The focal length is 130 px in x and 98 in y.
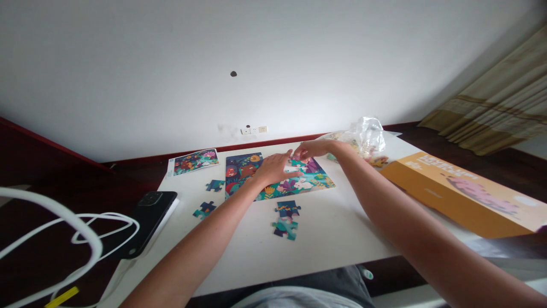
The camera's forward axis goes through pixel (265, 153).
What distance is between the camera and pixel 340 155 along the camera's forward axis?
0.995ft

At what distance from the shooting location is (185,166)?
481 millimetres

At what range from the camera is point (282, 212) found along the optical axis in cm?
32.4

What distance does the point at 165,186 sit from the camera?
42.2 centimetres

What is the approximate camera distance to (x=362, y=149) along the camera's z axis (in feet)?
1.286

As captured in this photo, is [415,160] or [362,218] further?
[415,160]

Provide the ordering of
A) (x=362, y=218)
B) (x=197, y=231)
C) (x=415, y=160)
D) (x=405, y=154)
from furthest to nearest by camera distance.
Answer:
(x=405, y=154), (x=415, y=160), (x=362, y=218), (x=197, y=231)

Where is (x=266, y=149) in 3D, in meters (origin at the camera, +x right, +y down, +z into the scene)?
(0.002, -0.021, 0.522)

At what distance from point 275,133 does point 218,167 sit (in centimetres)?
105.1

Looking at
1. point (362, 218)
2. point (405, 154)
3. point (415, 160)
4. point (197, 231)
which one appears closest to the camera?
point (197, 231)

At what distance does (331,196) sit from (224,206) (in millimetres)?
274

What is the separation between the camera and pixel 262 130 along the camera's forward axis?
1.356 m

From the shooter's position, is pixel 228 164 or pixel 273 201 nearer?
pixel 273 201

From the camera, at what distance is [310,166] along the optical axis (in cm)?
43.7

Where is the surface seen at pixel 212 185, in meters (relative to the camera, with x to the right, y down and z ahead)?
(-0.164, 0.130, 0.405)

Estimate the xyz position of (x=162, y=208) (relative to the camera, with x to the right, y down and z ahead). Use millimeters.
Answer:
(-250, 174, 318)

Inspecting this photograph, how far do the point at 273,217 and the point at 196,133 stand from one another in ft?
6.747

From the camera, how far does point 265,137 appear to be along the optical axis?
142.3cm

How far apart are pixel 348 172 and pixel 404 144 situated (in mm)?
369

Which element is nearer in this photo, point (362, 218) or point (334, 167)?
point (362, 218)

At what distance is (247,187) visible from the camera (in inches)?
13.09

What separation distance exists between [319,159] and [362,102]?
1.311 meters

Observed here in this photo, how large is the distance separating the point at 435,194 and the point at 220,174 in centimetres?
55.3
